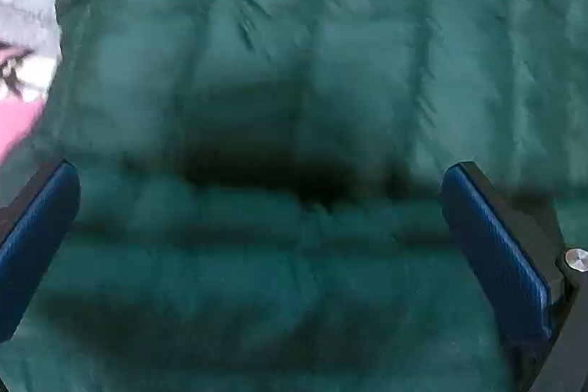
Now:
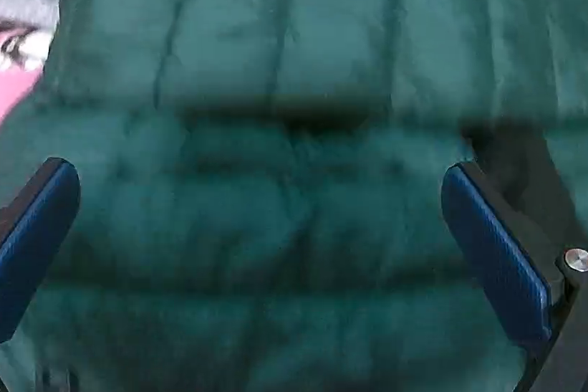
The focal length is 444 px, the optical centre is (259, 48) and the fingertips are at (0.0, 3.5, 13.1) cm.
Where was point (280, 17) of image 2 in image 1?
[299, 74]
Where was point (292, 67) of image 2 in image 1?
[309, 130]
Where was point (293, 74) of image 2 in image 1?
[309, 139]
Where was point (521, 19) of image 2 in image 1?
[544, 82]
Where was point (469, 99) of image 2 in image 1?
[486, 165]
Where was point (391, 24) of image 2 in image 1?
[415, 87]
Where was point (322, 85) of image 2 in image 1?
[339, 152]
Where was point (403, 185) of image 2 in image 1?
[416, 260]
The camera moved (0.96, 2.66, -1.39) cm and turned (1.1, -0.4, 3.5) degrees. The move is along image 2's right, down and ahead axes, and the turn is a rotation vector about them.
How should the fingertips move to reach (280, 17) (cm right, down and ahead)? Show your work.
Same point in image 1: (299, 74)
Lens distortion: small
Without the rotation = (299, 74) rotated by (-1.1, 0.4, -3.5) degrees = (304, 80)
Shift in y = 80 - 17 = 63 px
Pixels from centre = 80 - 48 = 32 px
Depth = (focal length · move down - pixels from centre · move ahead) / shift = (444 · 2.66 - 32 · (-1.39)) / 63 = (1181.04 - (-44.48)) / 63 = 1225.52 / 63 = 19.5 cm
Right of the camera = (x - centre x) · depth / focal length = (280 - 259) · 19.5 / 444 = 0.9 cm
Down from the camera = (y - centre y) · depth / focal length = (17 - 48) · 19.5 / 444 = -1.4 cm
Offset = (right, down, depth) - fingertips = (0.9, -1.4, 19.5) - (0.0, 3.5, 13.1) = (0.9, -4.9, 6.4) cm
If I closed now, would that point be between the fingertips? no
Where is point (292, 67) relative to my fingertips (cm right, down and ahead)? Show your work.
Same point in image 1: (309, 130)
Lens distortion: small
Without the rotation = (309, 130) rotated by (-1.1, 0.4, -3.5) degrees = (318, 136)
Shift in y = 136 - 67 = 69 px
Pixels from centre = 136 - 48 = 88 px
Depth = (focal length · move down - pixels from centre · move ahead) / shift = (444 · 2.66 - 88 · (-1.39)) / 69 = (1181.04 - (-122.32)) / 69 = 1303.36 / 69 = 18.9 cm
Right of the camera = (x - centre x) · depth / focal length = (292 - 259) · 18.9 / 444 = 1.4 cm
Down from the camera = (y - centre y) · depth / focal length = (67 - 48) · 18.9 / 444 = 0.8 cm
Offset = (right, down, depth) - fingertips = (1.4, 0.8, 18.9) - (0.0, 3.5, 13.1) = (1.4, -2.7, 5.8) cm
If I closed now, would that point be between the fingertips? no
